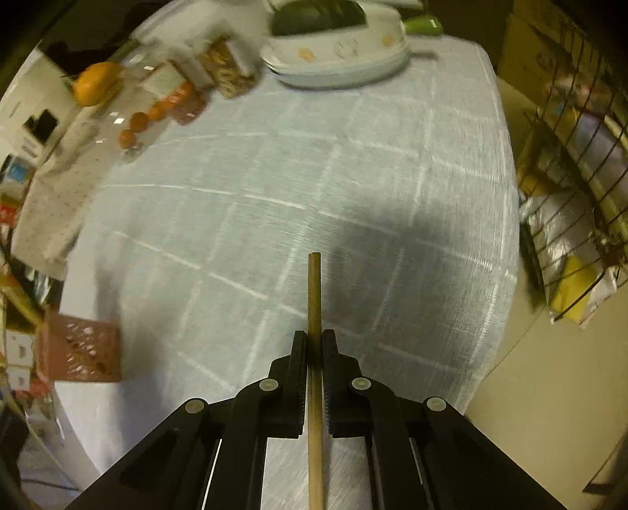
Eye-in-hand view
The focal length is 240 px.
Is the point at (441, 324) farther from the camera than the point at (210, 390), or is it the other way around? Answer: The point at (210, 390)
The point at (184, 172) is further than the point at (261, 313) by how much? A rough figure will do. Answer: 0.06 m
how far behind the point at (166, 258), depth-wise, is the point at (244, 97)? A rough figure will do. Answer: 0.03 m
